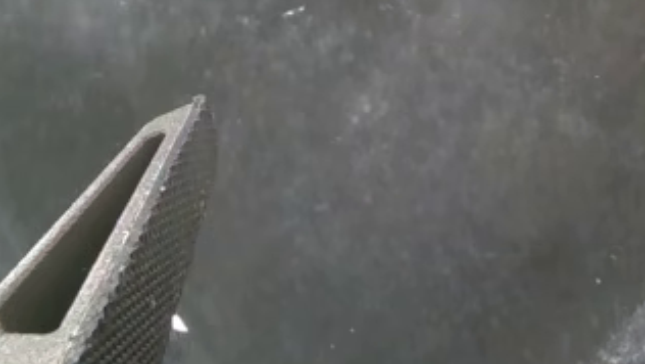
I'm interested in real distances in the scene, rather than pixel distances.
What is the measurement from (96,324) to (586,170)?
20.7cm

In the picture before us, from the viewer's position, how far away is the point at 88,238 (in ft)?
0.330

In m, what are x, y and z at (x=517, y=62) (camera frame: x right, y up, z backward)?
(0.083, 0.051, -0.272)

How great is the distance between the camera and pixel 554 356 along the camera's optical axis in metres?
0.231

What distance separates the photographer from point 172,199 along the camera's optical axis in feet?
0.372

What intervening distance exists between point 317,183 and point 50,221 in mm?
137

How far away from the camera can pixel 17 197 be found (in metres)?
0.349

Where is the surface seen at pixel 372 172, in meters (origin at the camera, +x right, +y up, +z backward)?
(0.022, 0.004, -0.281)

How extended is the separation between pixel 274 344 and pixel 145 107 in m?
0.138

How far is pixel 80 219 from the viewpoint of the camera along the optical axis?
0.332 ft

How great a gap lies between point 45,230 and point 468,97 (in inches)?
8.27

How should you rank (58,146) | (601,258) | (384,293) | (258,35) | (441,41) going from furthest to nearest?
(58,146)
(258,35)
(441,41)
(384,293)
(601,258)

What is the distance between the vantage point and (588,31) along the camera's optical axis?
26.4 cm

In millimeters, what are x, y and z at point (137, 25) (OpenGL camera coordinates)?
(-95, 82, -358)

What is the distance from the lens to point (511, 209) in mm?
254

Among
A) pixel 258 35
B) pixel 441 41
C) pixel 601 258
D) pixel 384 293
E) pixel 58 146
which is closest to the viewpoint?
pixel 601 258

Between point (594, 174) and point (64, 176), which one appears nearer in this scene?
point (594, 174)

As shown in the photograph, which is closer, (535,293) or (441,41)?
(535,293)

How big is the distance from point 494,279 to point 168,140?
16.5cm

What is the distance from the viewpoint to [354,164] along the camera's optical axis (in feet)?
0.938

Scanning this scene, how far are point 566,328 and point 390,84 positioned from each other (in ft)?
0.414

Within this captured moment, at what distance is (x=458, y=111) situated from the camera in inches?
10.83

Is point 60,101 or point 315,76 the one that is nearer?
point 315,76
